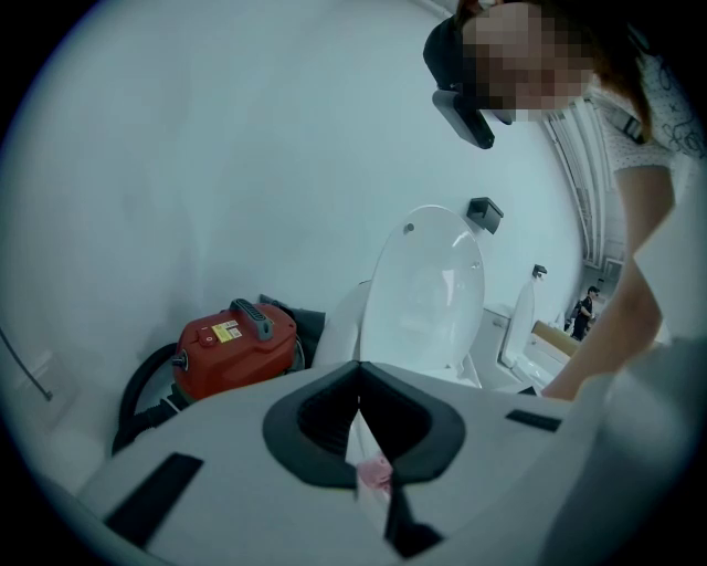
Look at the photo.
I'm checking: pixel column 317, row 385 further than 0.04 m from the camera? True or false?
True.

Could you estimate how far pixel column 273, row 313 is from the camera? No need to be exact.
It's about 42 cm away.

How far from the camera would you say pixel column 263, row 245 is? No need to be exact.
Roughly 55 cm from the viewpoint.

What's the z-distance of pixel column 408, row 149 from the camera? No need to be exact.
About 57 cm from the camera.

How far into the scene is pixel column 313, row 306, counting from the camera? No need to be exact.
Pixel column 313, row 306 sits about 67 cm away.

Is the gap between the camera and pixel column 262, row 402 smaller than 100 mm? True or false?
True.

